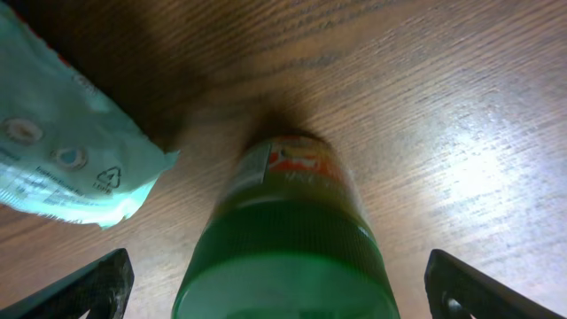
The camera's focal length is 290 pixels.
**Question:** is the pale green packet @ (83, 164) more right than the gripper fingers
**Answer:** No.

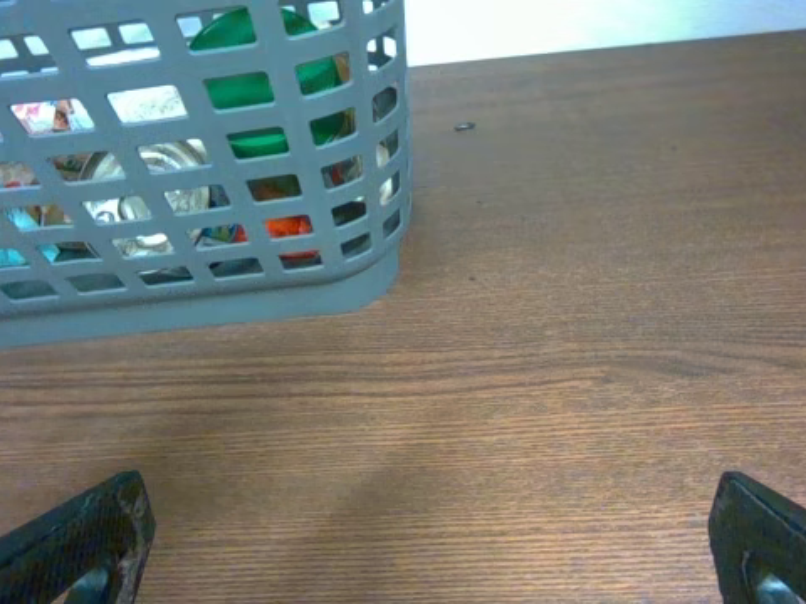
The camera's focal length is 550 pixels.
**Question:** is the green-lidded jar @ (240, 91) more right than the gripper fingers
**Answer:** No.

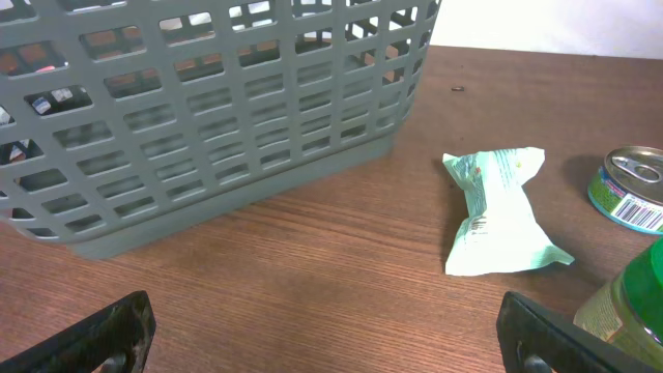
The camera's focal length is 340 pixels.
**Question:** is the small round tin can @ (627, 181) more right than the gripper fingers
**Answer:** Yes.

